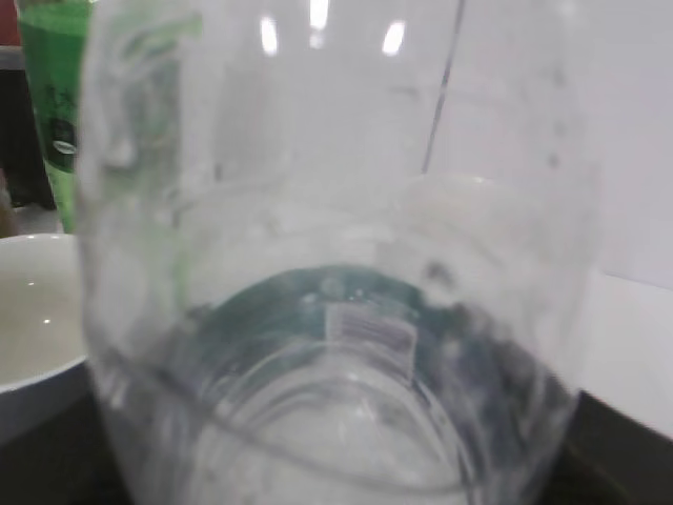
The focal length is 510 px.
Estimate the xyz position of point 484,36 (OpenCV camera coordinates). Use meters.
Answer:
(0.098, -0.132, 0.349)

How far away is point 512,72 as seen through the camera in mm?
353

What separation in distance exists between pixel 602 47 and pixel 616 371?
198 mm

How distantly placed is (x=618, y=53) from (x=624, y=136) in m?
0.054

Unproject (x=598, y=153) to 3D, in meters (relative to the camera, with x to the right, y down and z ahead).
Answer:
(0.177, -0.055, 0.354)

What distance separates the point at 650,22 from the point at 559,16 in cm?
5.2

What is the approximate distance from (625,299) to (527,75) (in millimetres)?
159

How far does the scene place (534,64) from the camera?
0.349m

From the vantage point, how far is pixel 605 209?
1.206ft

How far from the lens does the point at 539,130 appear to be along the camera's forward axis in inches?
14.20

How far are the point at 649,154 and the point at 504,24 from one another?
0.422ft

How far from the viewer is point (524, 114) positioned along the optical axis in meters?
0.360

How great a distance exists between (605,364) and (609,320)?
0.146 feet

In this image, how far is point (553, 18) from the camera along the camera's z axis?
1.098 feet

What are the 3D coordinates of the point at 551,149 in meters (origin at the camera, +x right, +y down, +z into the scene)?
(0.148, -0.058, 0.361)

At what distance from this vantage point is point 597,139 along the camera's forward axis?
352 millimetres

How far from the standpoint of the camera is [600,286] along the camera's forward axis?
1.114ft

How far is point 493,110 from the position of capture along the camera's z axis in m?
0.361
